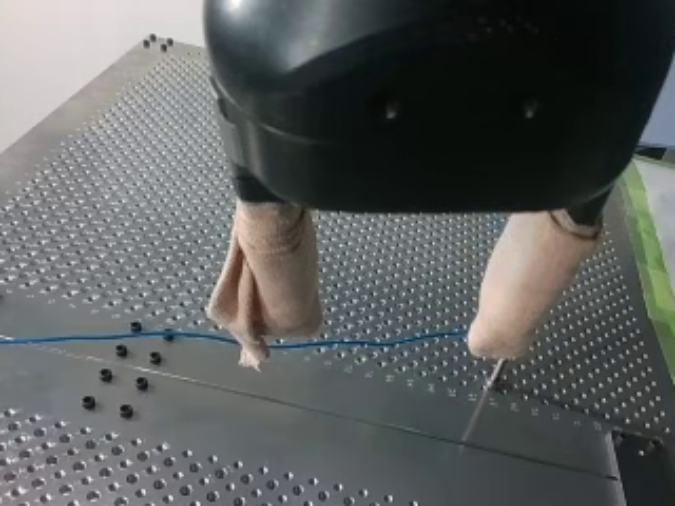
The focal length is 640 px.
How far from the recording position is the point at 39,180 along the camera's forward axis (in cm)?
75.1

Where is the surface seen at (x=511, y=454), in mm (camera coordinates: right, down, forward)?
(151, 175, 546)

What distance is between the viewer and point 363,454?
1.712 ft

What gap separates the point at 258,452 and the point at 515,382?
10.27 inches

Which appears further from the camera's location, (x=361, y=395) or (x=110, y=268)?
(x=110, y=268)

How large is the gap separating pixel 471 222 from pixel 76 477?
552mm

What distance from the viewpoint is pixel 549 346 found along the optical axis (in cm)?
66.3

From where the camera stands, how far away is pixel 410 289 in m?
0.702

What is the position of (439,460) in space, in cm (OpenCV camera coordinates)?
(8.6, 17.4, 52.9)

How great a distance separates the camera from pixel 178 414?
0.526 metres

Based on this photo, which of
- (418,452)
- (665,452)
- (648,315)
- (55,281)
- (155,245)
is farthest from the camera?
(648,315)

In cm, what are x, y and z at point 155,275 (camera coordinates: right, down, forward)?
(-18.3, 2.3, 65.5)

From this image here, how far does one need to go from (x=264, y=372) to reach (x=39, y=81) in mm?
1487

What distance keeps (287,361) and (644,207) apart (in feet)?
2.097

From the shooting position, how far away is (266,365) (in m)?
0.582

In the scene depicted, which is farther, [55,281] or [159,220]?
[159,220]

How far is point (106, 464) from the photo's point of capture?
48.1 cm

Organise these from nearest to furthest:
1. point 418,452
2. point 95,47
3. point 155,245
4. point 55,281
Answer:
point 418,452 → point 55,281 → point 155,245 → point 95,47

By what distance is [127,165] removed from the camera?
0.805 m

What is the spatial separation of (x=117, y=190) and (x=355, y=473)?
0.443 metres

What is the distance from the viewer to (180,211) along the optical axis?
74.7cm

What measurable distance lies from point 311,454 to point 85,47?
58.08 inches

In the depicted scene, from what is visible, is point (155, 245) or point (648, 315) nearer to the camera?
point (155, 245)
